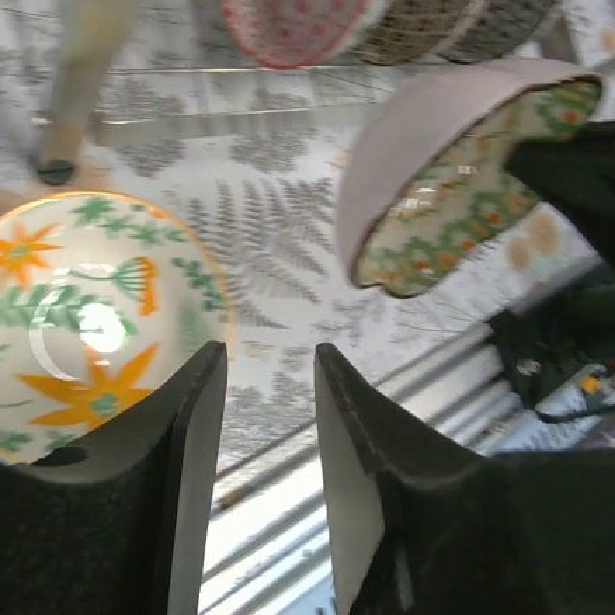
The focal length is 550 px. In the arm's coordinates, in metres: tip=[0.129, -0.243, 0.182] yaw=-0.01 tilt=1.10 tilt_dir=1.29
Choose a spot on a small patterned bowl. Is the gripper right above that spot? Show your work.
Small patterned bowl: at (301, 0)
Where the gripper would land: (140, 363)
Error right in the image ≈ 0.074 m
Error up in the image ≈ 0.205 m
Image right, in the arm's axes = (cos(yaw), sin(yaw)) = (cos(-0.01), sin(-0.01)) = (1.000, -0.010)
Image up, in the arm's axes = (-sin(yaw), cos(yaw)) = (0.010, 1.000)
Move = error right × image right + error up × image up = 0.074 × (1.000, -0.010) + 0.205 × (0.010, 1.000) = (0.076, 0.204) m
Target = tip + move = (0.129, -0.243) + (0.076, 0.204) = (0.205, -0.039) m
Distance to move = √(0.076² + 0.204²) = 0.218 m
Lined up (within 0.02 m)? 0.218 ≥ 0.02, so no
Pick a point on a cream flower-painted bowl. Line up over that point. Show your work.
Cream flower-painted bowl: at (86, 295)
Where the gripper would land: (140, 363)
Error right in the image ≈ -0.027 m
Error up in the image ≈ 0.034 m
Image right, in the arm's axes = (cos(yaw), sin(yaw)) = (cos(-0.01), sin(-0.01)) = (1.000, -0.010)
Image up, in the arm's axes = (-sin(yaw), cos(yaw)) = (0.010, 1.000)
Move = error right × image right + error up × image up = -0.027 × (1.000, -0.010) + 0.034 × (0.010, 1.000) = (-0.027, 0.034) m
Target = tip + move = (0.129, -0.243) + (-0.027, 0.034) = (0.102, -0.209) m
Distance to move = √((-0.027)² + 0.034²) = 0.043 m
Already lined up (within 0.02 m)? 0.043 ≥ 0.02, so no
